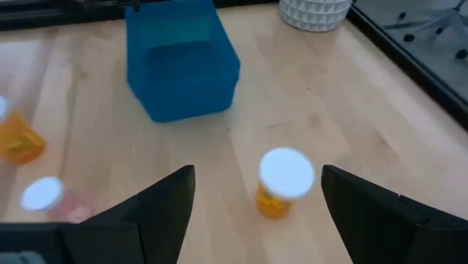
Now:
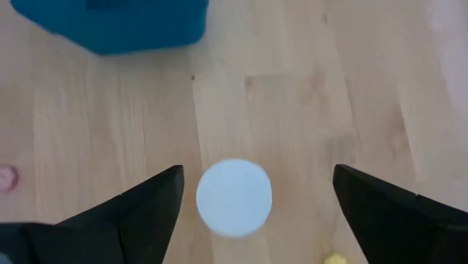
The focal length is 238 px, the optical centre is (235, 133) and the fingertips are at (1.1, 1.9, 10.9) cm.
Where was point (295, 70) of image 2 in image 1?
[298, 117]
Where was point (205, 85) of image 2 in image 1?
[238, 133]
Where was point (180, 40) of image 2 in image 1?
[217, 107]
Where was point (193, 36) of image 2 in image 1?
[225, 103]
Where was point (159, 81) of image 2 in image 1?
[204, 133]
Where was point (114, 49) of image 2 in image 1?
[172, 115]
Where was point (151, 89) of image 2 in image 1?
[199, 139]
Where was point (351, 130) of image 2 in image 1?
[350, 149]
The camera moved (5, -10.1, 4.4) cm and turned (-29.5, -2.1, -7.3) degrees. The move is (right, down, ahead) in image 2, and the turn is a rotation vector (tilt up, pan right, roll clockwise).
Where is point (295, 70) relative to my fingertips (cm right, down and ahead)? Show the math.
Same point in image 1: (298, 117)
Lens distortion: small
With the camera's turn undone = (298, 117) rotated by (29.5, 2.1, 7.3) degrees = (331, -13)
Disparity in y = -13 - 70 = -83 px
Pixels from centre = -13 - 133 = -146 px
Depth = (focal length * move down - pixels from centre * move ahead) / disparity = (238 * (-10.1) - (-146) * 4.4) / (-83) = (-2403.8 - (-642.4)) / (-83) = -1761.4 / (-83) = 21.2 cm
Right of the camera = (x - centre x) * depth / focal length = (295 - 235) * 21.2 / 238 = 5.3 cm
Down from the camera = (y - centre y) * depth / focal length = (70 - 133) * 21.2 / 238 = -5.6 cm
From the fingertips = (right, down, depth) - fingertips = (5.3, -5.6, 21.2) - (1.1, 1.9, 10.9) = (4.2, -7.5, 10.3) cm
Between the fingers? no
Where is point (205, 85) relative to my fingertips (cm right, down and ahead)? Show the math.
Same point in image 1: (238, 133)
Lens distortion: small
With the camera's turn undone = (238, 133) rotated by (29.5, 2.1, 7.3) degrees = (257, 0)
Disparity in y = 0 - 85 = -85 px
Pixels from centre = 0 - 133 = -133 px
Depth = (focal length * move down - pixels from centre * move ahead) / disparity = (238 * (-10.1) - (-133) * 4.4) / (-85) = (-2403.8 - (-585.2)) / (-85) = -1818.6 / (-85) = 21.4 cm
Right of the camera = (x - centre x) * depth / focal length = (205 - 235) * 21.4 / 238 = -2.7 cm
Down from the camera = (y - centre y) * depth / focal length = (85 - 133) * 21.4 / 238 = -4.3 cm
From the fingertips = (right, down, depth) - fingertips = (-2.7, -4.3, 21.4) - (1.1, 1.9, 10.9) = (-3.8, -6.2, 10.5) cm
Between the fingers? no
